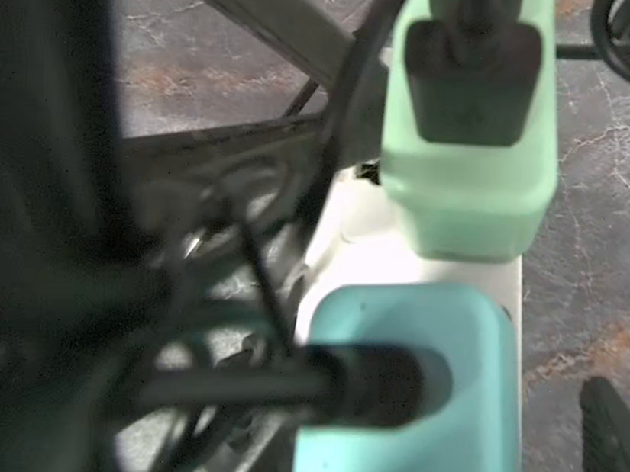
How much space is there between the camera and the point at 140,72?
192 millimetres

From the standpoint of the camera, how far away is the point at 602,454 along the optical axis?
0.079m

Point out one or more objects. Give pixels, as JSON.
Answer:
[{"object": "green adapter", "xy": [470, 189]}]

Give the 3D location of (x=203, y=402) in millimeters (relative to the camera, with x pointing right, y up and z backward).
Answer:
(-9, -14, -55)

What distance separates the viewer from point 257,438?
15.3 centimetres

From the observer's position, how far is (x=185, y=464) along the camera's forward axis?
0.072 meters

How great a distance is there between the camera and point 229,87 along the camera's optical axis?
17.9cm

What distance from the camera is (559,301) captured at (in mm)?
132

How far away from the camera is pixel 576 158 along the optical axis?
0.136 m

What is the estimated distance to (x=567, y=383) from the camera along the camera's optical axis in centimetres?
12.8
